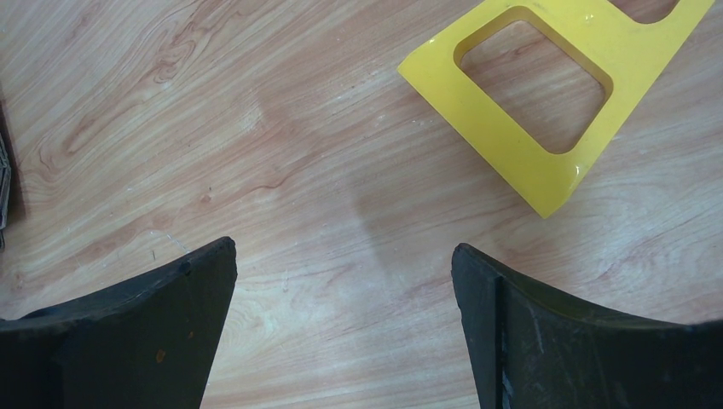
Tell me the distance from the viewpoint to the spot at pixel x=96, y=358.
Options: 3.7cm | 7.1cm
7.1cm
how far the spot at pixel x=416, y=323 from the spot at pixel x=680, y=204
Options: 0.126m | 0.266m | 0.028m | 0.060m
0.126m
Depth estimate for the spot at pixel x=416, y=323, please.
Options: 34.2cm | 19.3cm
19.3cm
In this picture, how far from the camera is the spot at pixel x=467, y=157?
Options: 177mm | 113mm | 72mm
177mm
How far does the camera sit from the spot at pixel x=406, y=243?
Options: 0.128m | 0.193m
0.193m
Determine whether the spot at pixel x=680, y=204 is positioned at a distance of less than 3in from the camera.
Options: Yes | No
No
